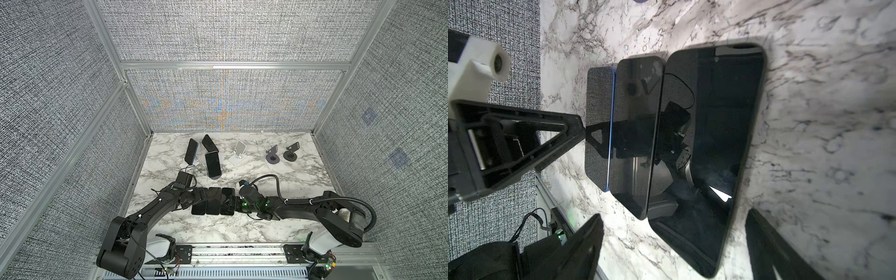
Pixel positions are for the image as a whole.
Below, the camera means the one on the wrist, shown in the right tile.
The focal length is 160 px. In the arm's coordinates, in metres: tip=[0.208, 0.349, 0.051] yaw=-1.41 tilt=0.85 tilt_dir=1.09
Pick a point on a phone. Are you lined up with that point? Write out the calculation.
Phone: pixel (714, 145)
Going straight down, the gripper lands at: (690, 207)
Gap right in the image ≈ 0.020 m
Gap up in the image ≈ 0.043 m
Image right, in the arm's axes = (cos(yaw), sin(yaw)) = (cos(-1.41), sin(-1.41)) = (0.160, -0.987)
Image up, in the arm's axes = (-sin(yaw), cos(yaw)) = (0.987, 0.160)
Move = gap right × image right + gap up × image up = 0.020 × (0.160, -0.987) + 0.043 × (0.987, 0.160) = (0.046, -0.013) m
Goal = tip + move = (0.208, 0.349) + (0.046, -0.013) = (0.254, 0.336) m
Length of the move = √(0.046² + (-0.013)²) = 0.048 m
Lined up (within 0.02 m)? 0.048 ≥ 0.02, so no
